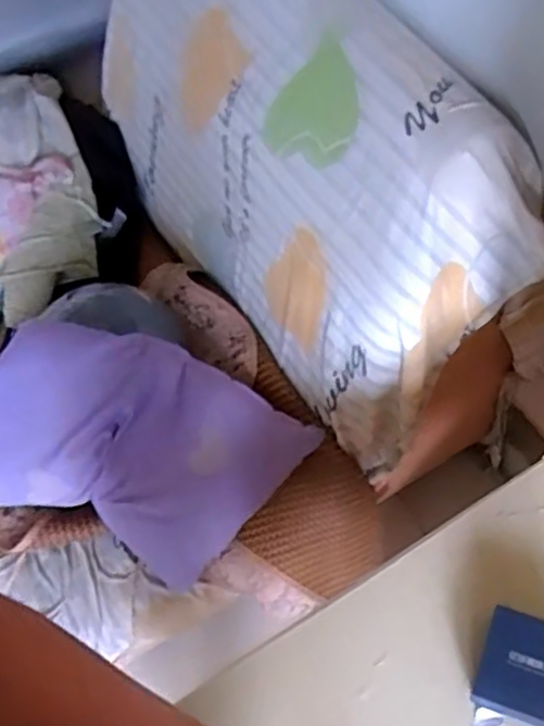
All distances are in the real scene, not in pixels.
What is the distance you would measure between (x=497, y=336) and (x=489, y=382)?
13.5 cm

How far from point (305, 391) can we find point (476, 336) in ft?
0.84

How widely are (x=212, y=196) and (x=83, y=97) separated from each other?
683mm

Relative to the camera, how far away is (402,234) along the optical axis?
83.5 centimetres

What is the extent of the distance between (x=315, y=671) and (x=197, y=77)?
2.744 feet

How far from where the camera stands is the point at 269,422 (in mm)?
1048

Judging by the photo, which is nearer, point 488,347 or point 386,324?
point 386,324

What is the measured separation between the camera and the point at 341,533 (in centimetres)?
107.9

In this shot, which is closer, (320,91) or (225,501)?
(320,91)

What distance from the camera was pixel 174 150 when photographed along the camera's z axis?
122.8 centimetres

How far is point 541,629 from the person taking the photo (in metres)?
0.58

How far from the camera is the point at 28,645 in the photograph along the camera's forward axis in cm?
36.5

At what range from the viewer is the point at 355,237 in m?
0.88

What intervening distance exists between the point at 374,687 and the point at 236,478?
0.44m

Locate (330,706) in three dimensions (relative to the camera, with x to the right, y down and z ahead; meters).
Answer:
(0.052, 0.298, 0.621)

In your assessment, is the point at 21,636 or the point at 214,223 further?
the point at 214,223

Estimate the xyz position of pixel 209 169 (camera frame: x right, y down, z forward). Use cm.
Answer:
(-9.3, -29.7, 113.2)

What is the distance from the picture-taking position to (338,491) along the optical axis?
107.0 centimetres

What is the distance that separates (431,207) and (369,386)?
253mm

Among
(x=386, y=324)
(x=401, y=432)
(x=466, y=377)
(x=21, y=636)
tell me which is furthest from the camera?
(x=466, y=377)

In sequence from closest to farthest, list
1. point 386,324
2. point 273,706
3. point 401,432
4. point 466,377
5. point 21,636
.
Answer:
point 21,636 → point 273,706 → point 386,324 → point 401,432 → point 466,377

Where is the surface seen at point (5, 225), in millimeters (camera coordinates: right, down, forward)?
(-452, -237, 1320)

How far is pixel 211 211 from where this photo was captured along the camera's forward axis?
1.18m
